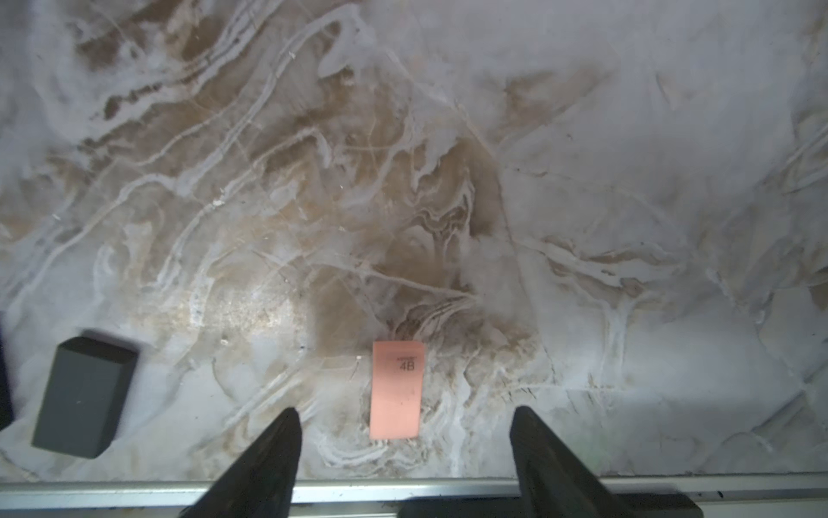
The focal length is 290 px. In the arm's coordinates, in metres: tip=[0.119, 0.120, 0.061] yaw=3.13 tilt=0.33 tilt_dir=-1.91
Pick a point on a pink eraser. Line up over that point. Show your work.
Pink eraser: at (397, 387)
Going straight down, the gripper lands at: (399, 356)
Gap right in the picture ≈ -0.001 m
Gap up in the picture ≈ -0.015 m
Picture right, in the arm's axes = (cos(yaw), sin(yaw)) = (cos(3.13), sin(3.13)) = (-1.000, 0.012)
Picture up, in the arm's axes = (-sin(yaw), cos(yaw)) = (-0.012, -1.000)
Move = gap right · picture right + gap up · picture up = -0.001 · (-1.000, 0.012) + (-0.015) · (-0.012, -1.000) = (0.001, 0.015) m
New position = tip + move = (0.119, 0.120) + (0.001, 0.015) = (0.120, 0.135) m
Length of the move = √(0.001² + 0.015²) = 0.015 m
Already lined up (within 0.02 m)? 0.015 < 0.02, so yes
